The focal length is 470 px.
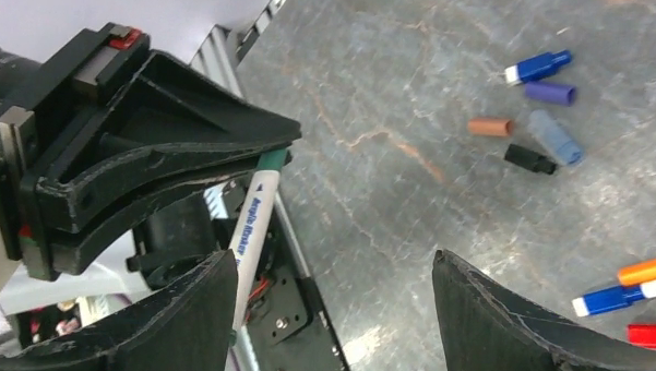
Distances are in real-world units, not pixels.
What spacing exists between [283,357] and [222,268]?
38.3 cm

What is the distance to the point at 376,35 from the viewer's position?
1.434 feet

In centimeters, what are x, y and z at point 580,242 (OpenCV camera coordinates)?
(16.2, 3.7, 29.6)

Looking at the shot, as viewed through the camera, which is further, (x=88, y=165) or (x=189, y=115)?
(x=189, y=115)

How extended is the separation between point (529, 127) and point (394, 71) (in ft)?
0.451

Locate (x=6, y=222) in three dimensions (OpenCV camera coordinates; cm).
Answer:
(-11.5, 1.3, 17.0)

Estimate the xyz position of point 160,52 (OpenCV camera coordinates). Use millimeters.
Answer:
(-79, -63, 229)

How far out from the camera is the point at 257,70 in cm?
56.5

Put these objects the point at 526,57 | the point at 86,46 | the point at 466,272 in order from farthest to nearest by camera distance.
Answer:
the point at 526,57, the point at 86,46, the point at 466,272

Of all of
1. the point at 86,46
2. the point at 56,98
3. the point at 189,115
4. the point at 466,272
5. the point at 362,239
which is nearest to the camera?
the point at 466,272

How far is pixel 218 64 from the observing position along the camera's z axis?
2.034ft

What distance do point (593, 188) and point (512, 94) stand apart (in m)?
0.088

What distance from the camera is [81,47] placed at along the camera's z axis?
0.198m

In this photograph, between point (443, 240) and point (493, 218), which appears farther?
point (443, 240)

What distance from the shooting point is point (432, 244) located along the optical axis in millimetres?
373

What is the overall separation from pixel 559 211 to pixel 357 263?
0.182 meters

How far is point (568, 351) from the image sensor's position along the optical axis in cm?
7.0

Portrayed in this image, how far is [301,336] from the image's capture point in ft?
1.517

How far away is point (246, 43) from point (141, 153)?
442 millimetres

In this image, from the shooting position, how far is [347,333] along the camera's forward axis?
42.4 cm

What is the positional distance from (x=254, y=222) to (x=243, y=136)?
0.164 ft

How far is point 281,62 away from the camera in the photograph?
533mm

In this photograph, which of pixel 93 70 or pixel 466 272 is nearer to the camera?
pixel 466 272
